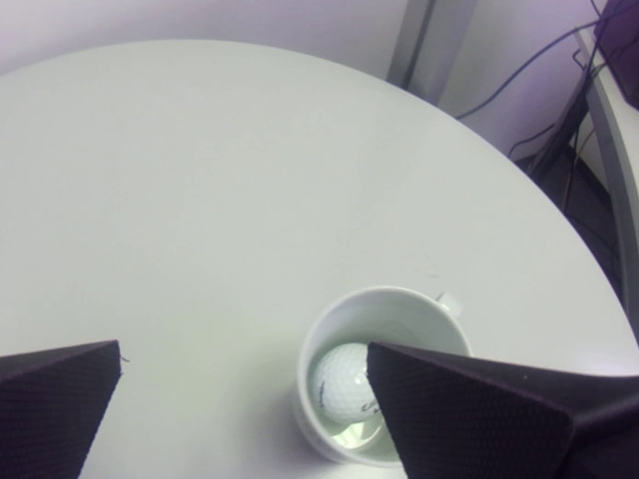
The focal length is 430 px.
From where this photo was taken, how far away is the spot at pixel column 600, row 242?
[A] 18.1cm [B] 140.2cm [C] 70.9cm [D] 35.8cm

[B] 140.2cm

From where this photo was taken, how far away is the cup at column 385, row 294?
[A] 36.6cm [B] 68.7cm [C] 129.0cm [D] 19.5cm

[D] 19.5cm

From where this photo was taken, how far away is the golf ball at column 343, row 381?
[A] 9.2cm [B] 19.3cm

[B] 19.3cm

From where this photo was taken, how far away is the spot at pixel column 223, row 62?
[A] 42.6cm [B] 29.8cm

[A] 42.6cm

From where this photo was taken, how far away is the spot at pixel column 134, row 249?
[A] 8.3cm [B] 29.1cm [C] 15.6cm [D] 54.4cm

[B] 29.1cm

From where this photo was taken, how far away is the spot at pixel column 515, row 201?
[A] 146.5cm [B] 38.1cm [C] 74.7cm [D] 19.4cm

[B] 38.1cm

